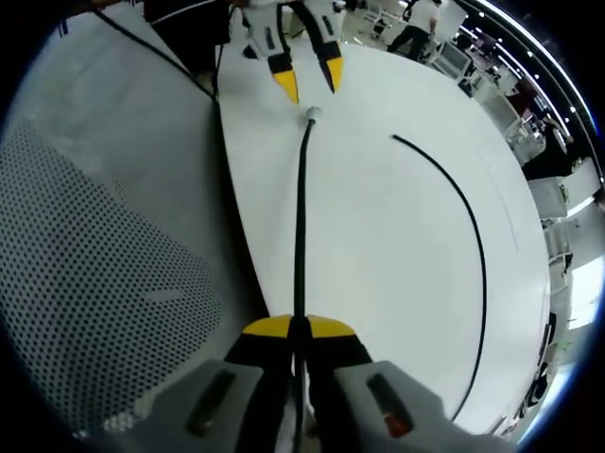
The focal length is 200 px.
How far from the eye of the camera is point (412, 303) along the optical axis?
7.33 inches

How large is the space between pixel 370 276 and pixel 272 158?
16.4 cm

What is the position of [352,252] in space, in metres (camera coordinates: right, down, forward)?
(0.050, 0.023, 0.193)

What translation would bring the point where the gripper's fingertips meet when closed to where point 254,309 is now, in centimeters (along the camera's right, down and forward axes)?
(-4.9, 1.4, 4.9)

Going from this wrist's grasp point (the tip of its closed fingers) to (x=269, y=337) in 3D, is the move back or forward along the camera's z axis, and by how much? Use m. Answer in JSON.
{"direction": "back", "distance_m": 0.050}

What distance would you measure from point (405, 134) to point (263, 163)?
0.24 m

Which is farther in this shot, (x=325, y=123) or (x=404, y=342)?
(x=325, y=123)

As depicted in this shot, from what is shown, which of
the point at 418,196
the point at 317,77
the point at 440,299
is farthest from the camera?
the point at 317,77

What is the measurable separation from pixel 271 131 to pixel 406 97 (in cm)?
32.7

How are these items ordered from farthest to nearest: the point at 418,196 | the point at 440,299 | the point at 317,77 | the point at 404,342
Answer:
the point at 317,77
the point at 418,196
the point at 440,299
the point at 404,342

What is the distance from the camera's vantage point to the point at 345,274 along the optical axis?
186mm

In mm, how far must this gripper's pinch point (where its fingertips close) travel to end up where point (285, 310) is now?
47

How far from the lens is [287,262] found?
18.1cm

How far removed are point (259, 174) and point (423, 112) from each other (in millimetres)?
380

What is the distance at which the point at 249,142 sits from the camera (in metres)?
0.21

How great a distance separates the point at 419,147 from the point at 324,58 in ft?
0.68

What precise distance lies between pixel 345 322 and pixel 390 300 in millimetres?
55

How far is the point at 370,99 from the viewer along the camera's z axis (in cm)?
28.6

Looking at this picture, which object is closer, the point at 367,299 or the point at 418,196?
the point at 367,299

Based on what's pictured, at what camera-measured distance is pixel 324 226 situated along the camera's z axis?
19.7 centimetres

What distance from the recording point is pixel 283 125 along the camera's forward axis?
0.759ft

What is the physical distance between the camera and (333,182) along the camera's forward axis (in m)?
0.21

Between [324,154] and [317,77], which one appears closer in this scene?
[324,154]

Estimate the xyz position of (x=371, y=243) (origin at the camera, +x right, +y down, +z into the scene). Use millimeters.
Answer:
(73, 16, 200)

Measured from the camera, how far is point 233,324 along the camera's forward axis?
166mm

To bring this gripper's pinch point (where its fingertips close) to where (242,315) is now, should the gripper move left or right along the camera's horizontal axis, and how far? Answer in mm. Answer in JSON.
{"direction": "left", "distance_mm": 61}

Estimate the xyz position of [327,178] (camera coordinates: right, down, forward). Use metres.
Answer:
(0.028, -0.055, 0.215)
